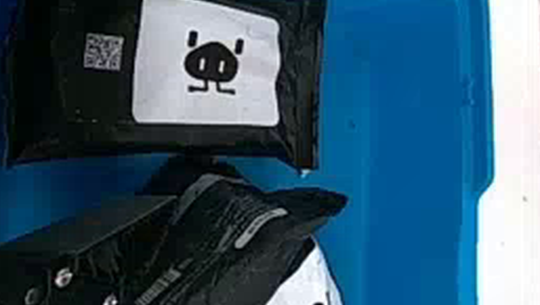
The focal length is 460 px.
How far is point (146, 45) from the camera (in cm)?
19.1
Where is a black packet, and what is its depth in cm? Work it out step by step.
Position in the image: (160, 76)
Edge pixels: (7, 58), (317, 76)
Size in the image = √((317 − 7)² + (76 − 58)²) = 311 px
Actual size ≈ 13.2 cm
Distance = focal length × actual size / size in the image = 460 × 13.2 / 311 = 19.5 cm
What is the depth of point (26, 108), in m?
0.17
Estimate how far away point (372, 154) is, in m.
0.27
